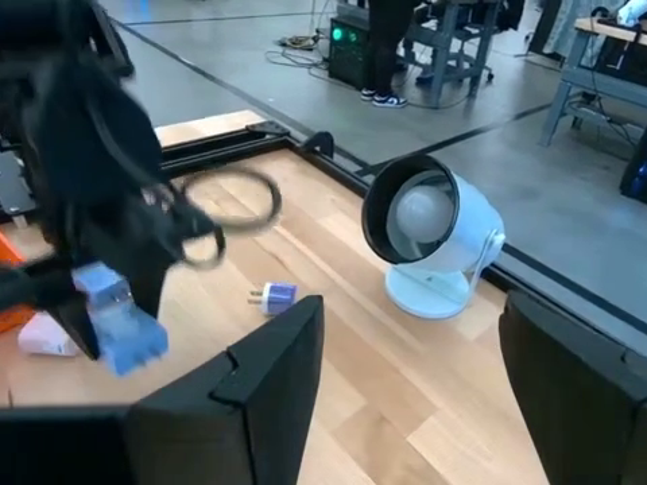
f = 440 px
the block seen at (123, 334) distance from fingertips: 325 millimeters
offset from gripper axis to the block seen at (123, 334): left by 213 millimeters and down by 139 millimeters
